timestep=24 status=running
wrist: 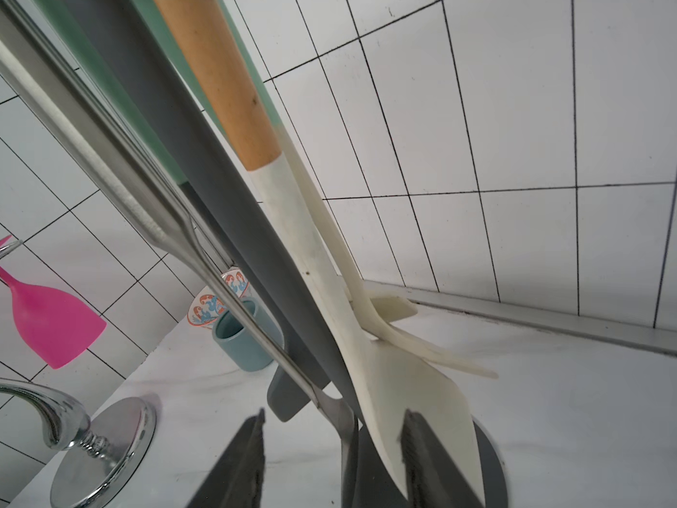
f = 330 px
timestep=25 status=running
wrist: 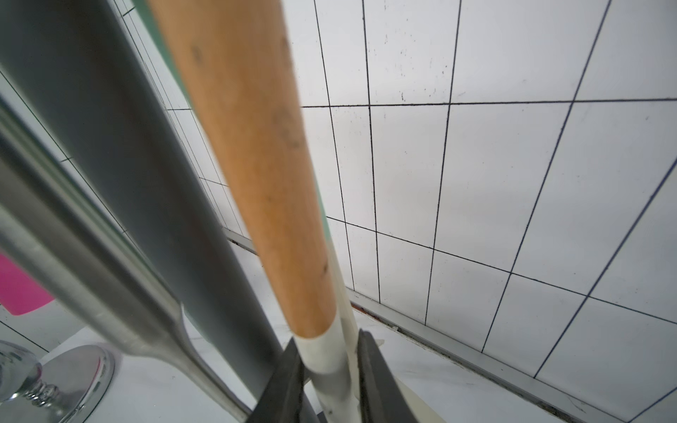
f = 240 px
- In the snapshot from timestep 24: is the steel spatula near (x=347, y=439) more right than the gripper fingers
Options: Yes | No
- Yes
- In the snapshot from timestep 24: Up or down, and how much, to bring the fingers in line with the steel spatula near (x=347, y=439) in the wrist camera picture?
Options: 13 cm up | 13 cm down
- 13 cm down
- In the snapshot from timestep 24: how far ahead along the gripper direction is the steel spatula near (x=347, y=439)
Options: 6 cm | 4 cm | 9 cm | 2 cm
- 9 cm
